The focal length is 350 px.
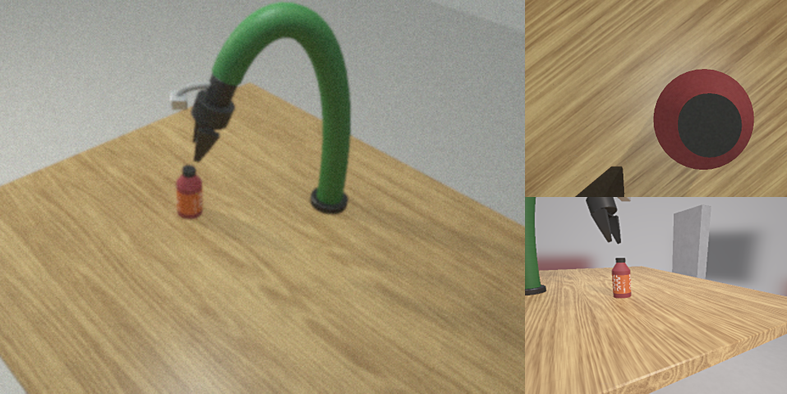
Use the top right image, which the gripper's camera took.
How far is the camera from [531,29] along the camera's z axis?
0.290 metres

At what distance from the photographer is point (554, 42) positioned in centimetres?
28.9

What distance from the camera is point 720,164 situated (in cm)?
19.4

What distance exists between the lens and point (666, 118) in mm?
187

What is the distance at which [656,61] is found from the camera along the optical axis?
284 mm

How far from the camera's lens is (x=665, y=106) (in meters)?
0.191

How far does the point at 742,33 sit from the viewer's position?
279 millimetres
